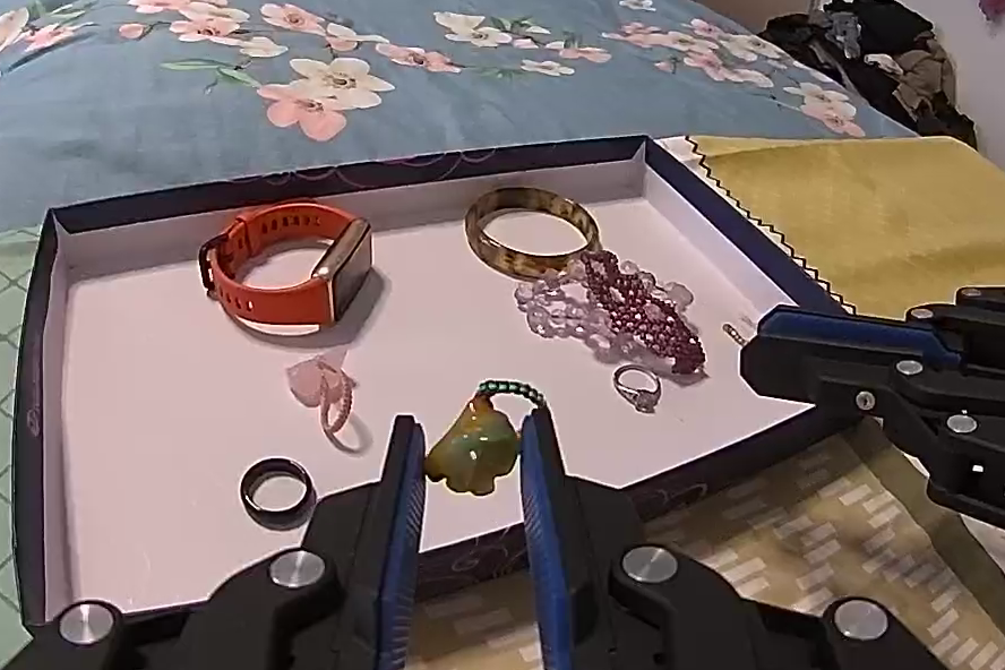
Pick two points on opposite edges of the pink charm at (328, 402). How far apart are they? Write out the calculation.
True size ≈ 2.6 cm
Endpoints: (313, 358), (339, 430)
Size in the image = √((339 - 313)² + (430 - 358)²) = 77 px
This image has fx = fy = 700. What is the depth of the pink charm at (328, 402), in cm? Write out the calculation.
Distance = focal length · true size / size in the image = 700 · 2.6 / 77 = 23.6 cm
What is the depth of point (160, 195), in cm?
27.5
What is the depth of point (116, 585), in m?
0.16
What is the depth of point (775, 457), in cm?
22.3
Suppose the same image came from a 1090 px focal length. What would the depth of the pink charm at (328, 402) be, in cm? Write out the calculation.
Distance = focal length · true size / size in the image = 1090 · 2.6 / 77 = 36.8 cm
